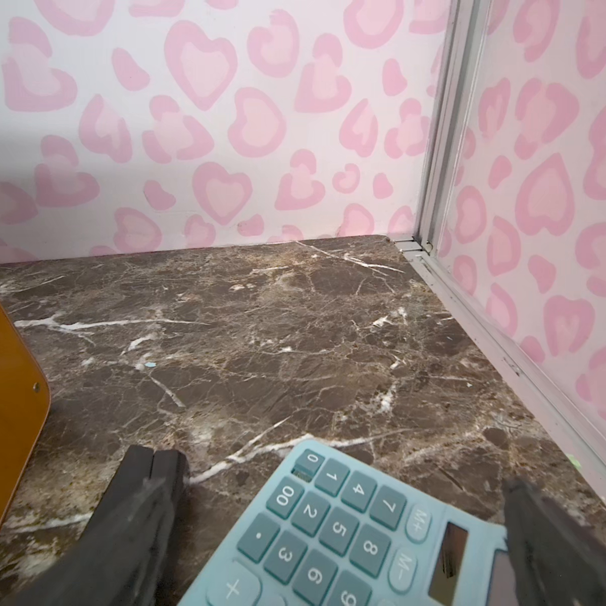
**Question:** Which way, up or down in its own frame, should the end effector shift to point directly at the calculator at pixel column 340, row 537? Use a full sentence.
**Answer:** To aim directly at the calculator at pixel column 340, row 537, the end effector must shift, in its own frame, down.

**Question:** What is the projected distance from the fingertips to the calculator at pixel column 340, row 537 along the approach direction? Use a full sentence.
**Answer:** Counting only the direction the gripper points, the calculator at pixel column 340, row 537 is ahead of the jaw tips by 3.5 centimeters.

